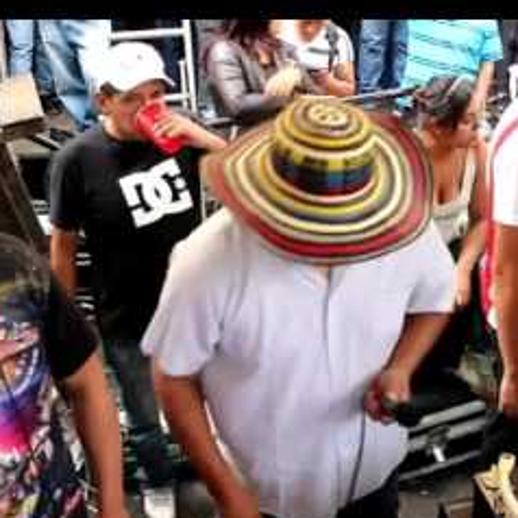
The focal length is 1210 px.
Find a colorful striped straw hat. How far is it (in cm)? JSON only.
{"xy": [327, 181], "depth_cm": 249.6}
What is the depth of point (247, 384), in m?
2.746
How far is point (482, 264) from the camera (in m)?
2.786
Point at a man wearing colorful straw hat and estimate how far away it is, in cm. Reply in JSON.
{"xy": [303, 342], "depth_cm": 272.0}
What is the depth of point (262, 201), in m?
2.523
